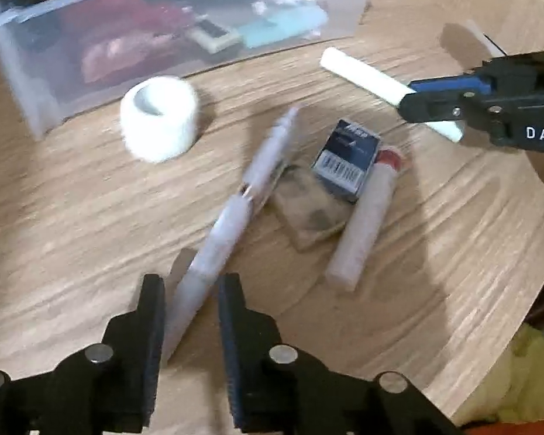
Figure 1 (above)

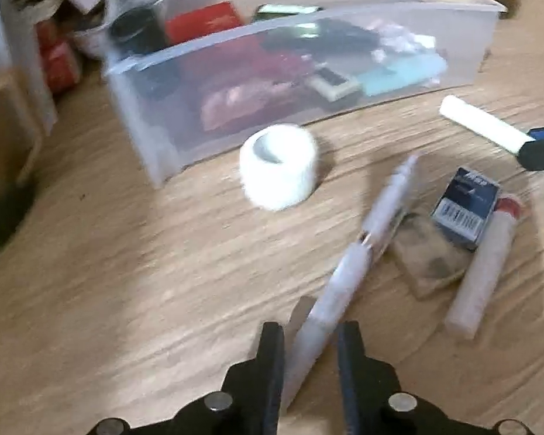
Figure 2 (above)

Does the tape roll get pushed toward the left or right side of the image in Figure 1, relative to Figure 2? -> Left.
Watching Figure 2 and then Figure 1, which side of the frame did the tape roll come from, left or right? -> Right.
